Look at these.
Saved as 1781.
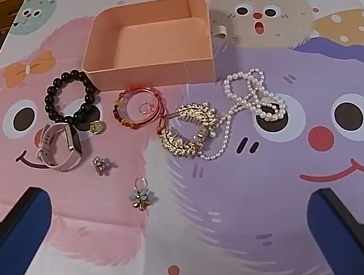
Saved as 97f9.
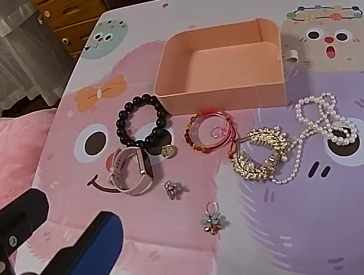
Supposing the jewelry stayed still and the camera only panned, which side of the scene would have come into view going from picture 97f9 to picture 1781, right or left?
right
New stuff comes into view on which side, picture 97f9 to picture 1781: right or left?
right
